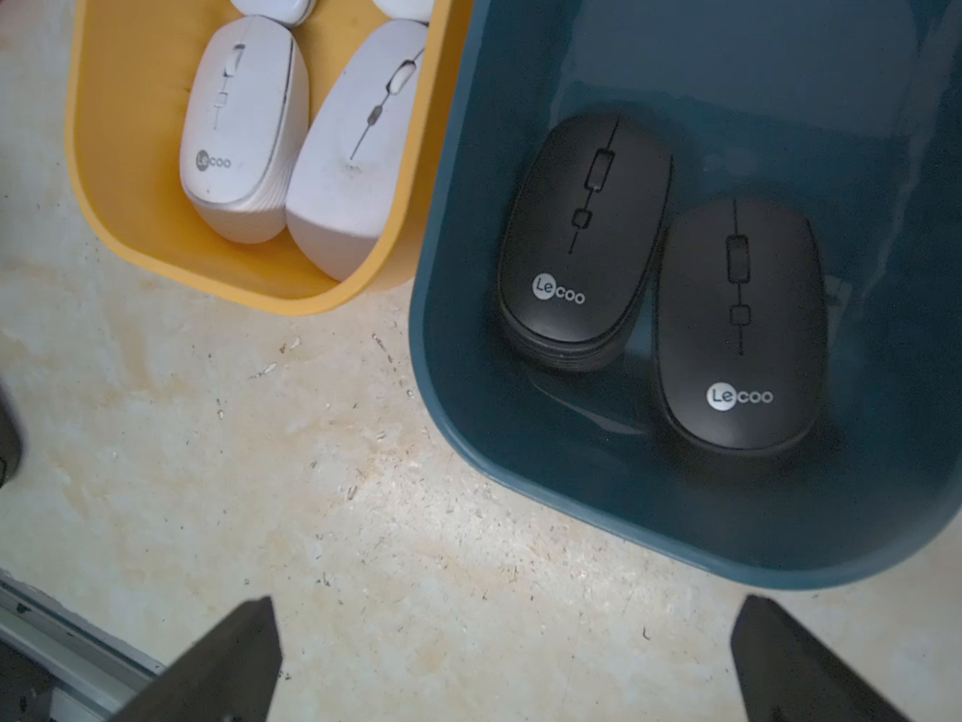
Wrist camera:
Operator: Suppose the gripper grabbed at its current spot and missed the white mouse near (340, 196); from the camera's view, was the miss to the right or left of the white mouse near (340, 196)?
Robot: right
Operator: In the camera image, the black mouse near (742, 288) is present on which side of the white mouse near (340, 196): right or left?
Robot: right
